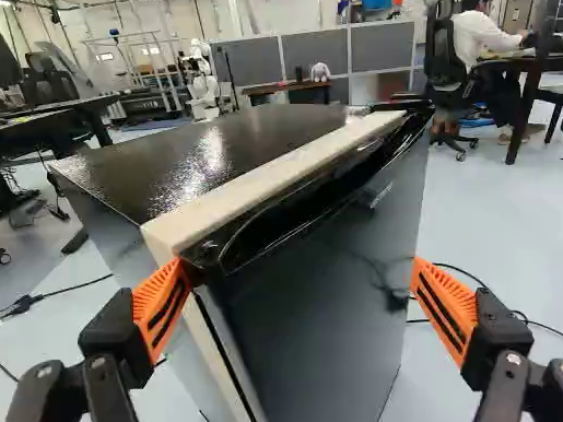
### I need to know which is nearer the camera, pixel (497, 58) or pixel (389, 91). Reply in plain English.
In the comparison between pixel (497, 58) and pixel (389, 91), the closer to the camera is pixel (497, 58).

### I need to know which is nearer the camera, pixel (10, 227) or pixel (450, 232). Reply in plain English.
In the comparison between pixel (10, 227) and pixel (450, 232), the closer to the camera is pixel (450, 232).

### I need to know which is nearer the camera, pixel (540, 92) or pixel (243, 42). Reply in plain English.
In the comparison between pixel (540, 92) and pixel (243, 42), the closer to the camera is pixel (540, 92).

